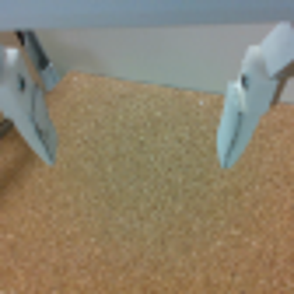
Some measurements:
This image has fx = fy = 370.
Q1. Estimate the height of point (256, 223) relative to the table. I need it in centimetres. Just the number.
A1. 0.0

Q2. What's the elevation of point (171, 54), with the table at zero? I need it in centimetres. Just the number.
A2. 5.0

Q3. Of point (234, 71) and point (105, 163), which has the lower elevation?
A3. point (105, 163)

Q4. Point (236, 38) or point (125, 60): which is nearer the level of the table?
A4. point (125, 60)

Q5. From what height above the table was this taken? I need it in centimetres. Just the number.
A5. 33.0

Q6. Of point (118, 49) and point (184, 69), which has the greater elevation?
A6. point (118, 49)

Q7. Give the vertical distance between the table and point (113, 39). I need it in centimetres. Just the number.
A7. 6.5

